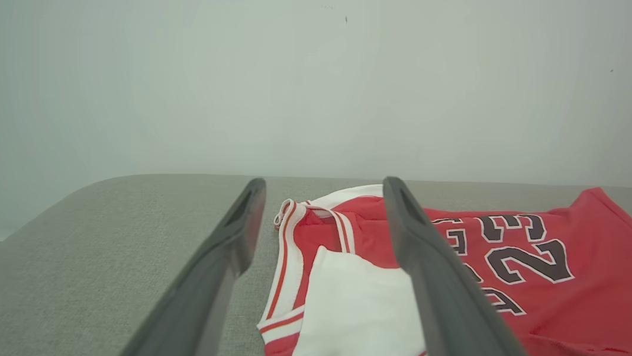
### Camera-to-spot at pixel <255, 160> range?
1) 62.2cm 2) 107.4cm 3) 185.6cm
1) 62.2cm

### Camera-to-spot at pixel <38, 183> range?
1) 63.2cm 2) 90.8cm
1) 63.2cm

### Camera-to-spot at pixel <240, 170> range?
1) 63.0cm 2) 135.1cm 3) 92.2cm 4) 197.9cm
1) 63.0cm

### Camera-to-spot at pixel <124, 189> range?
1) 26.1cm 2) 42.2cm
2) 42.2cm

